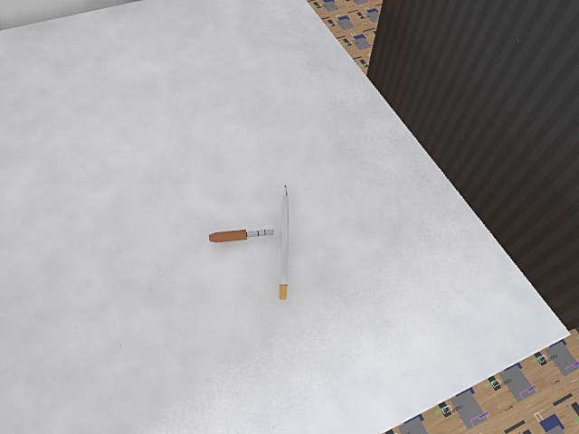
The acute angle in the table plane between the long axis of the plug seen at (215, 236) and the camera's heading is 82°.
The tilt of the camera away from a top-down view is 31°.
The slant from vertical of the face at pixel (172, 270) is 90°.
